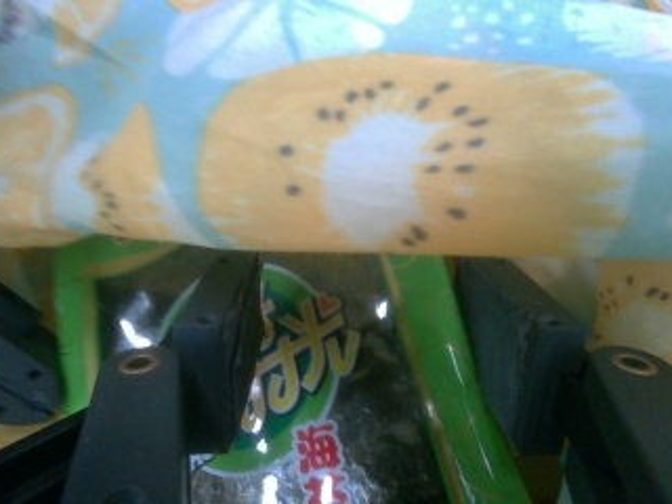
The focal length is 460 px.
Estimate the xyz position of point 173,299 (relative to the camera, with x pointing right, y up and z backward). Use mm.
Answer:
(-45, -13, -123)

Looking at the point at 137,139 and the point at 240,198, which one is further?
the point at 137,139

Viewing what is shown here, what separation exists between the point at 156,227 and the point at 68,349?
54 millimetres

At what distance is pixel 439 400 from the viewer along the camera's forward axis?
0.091 meters

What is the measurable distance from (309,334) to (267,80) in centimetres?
5.4

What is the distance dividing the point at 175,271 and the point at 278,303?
0.036 meters

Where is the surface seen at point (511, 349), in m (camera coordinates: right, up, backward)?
(0.029, -0.016, -0.077)

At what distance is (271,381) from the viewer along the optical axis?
0.099 meters

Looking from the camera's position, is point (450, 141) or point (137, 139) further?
point (137, 139)

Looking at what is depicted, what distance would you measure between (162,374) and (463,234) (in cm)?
4.9

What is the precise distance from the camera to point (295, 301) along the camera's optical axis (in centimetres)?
10.7

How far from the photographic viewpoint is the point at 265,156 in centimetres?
7.0

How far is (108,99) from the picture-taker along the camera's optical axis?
94mm

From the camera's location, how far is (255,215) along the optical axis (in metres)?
0.073

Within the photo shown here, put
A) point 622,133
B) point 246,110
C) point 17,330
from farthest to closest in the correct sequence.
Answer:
point 17,330 > point 246,110 > point 622,133

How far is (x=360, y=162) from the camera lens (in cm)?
6.8

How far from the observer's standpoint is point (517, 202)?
68 millimetres

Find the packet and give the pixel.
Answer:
(343, 387)
